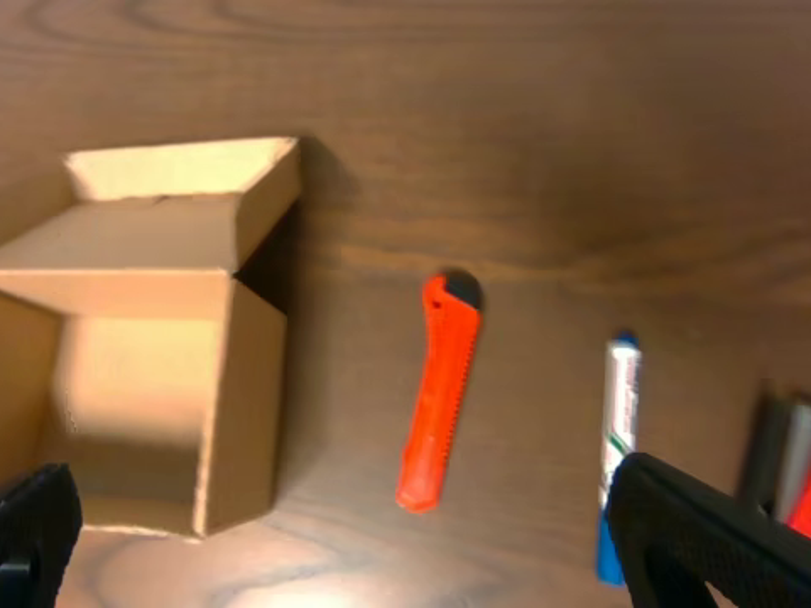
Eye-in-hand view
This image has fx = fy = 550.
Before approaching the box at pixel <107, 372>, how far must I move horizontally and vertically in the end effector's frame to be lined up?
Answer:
Move the gripper 17.3 centimetres to the left and 14.7 centimetres down.
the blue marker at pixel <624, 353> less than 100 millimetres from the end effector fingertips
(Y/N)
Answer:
N
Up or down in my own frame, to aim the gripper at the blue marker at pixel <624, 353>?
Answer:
Go down.
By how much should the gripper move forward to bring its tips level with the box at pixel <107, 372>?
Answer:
27.7 centimetres more.
